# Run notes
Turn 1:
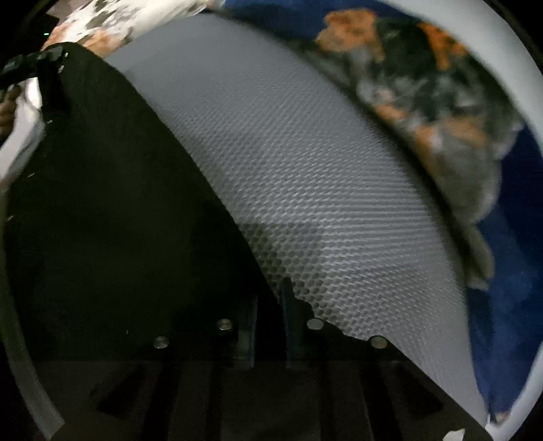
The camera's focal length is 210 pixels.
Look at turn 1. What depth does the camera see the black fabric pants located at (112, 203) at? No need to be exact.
5 inches
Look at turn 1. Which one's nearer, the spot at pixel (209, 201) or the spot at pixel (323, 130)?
the spot at pixel (209, 201)
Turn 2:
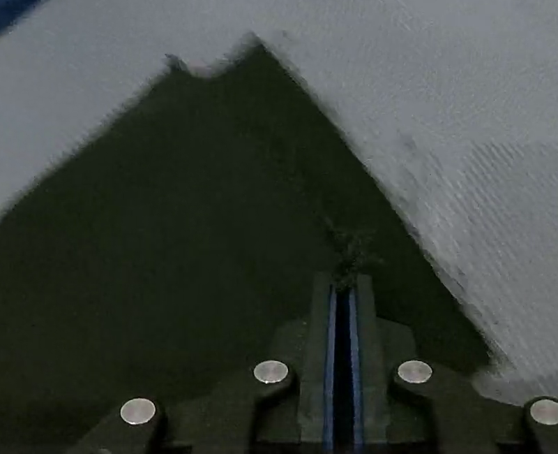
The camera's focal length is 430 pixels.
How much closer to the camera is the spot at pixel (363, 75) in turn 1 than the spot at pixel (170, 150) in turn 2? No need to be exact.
3 inches
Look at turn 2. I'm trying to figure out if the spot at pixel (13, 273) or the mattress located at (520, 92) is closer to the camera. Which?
the mattress located at (520, 92)
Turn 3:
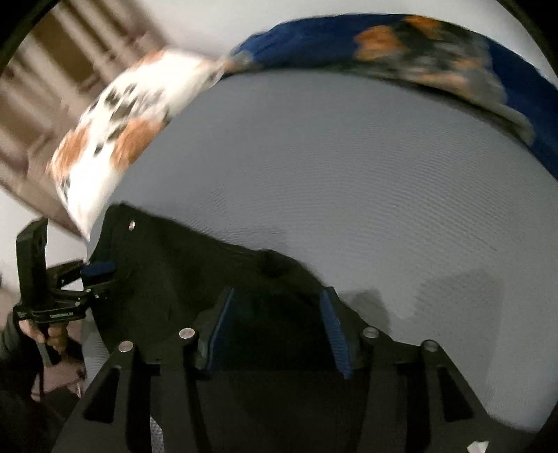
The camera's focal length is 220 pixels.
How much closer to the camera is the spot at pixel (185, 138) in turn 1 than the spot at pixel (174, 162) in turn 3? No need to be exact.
6 inches
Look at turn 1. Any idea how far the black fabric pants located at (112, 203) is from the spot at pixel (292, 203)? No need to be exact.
5 inches
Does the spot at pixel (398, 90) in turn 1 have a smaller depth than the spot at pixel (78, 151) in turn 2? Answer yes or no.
yes
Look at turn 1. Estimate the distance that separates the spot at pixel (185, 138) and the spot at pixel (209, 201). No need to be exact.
3 inches
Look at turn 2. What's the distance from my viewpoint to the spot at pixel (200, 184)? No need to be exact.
7 inches
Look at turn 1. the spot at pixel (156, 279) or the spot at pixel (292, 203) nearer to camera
the spot at pixel (156, 279)
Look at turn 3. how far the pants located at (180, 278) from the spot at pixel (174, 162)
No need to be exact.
9 inches
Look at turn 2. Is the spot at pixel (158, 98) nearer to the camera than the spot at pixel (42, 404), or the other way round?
the spot at pixel (42, 404)
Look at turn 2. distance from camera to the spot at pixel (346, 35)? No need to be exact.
8 inches
